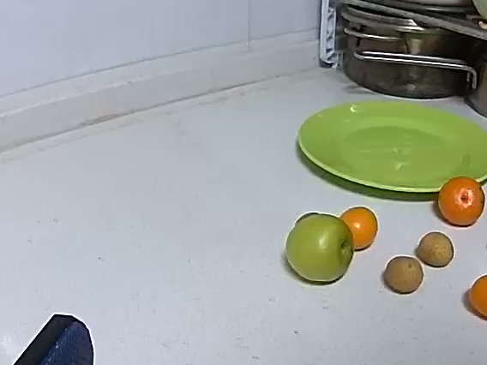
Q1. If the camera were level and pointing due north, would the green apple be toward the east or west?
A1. east

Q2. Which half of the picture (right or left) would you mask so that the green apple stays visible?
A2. left

